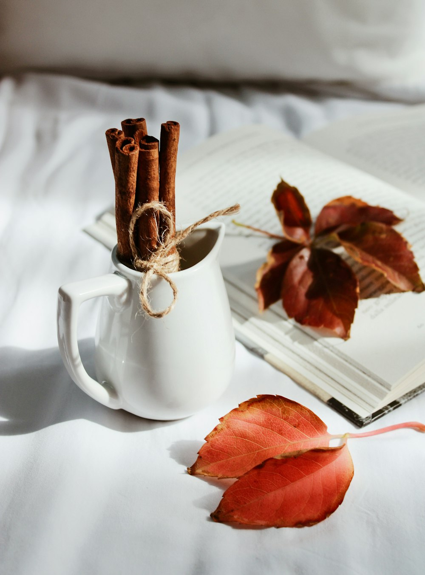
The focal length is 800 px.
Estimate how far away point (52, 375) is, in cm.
49.3
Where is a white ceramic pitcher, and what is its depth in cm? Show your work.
Location: (156, 344)
Edge pixels: (85, 391), (221, 280)
Span in the image = sqrt((221 - 85)**2 + (391 - 280)**2) = 176 px
Real span ~ 9.3 cm
Depth = focal length * real span / span in the image = 800 * 9.3 / 176 = 42.3 cm
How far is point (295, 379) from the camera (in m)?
0.496
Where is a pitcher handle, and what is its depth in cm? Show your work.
Location: (70, 330)
Edge pixels: (85, 392), (87, 279)
Span in the image = sqrt((87 - 85)**2 + (392 - 279)**2) = 113 px
Real span ~ 5.7 cm
Depth = focal length * real span / span in the image = 800 * 5.7 / 113 = 40.4 cm
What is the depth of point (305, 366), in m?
0.505
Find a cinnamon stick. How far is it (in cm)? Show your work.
Location: (125, 192)
Edge pixels: (123, 262), (127, 137)
Span in the image = sqrt((127 - 123)**2 + (262 - 137)**2) = 125 px
Real span ~ 6.2 cm
Depth = focal length * real span / span in the image = 800 * 6.2 / 125 = 39.7 cm
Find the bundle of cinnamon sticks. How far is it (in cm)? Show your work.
Location: (143, 181)
Edge pixels: (130, 264), (143, 119)
Span in the image = sqrt((143 - 130)**2 + (264 - 119)**2) = 146 px
Real span ~ 7.3 cm
Depth = focal length * real span / span in the image = 800 * 7.3 / 146 = 40.0 cm
